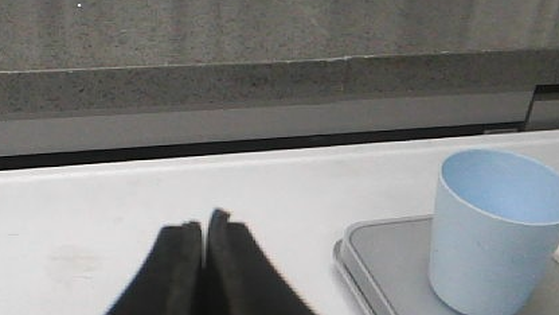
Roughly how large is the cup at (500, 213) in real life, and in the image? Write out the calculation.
True size ≈ 10.1 cm
Opposite edges: (467, 314), (520, 155)
Size in pixels = √((520 − 467)² + (314 − 155)²) = 168 px
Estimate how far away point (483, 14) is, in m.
0.711
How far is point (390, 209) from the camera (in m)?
0.557
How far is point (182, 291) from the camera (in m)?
0.096
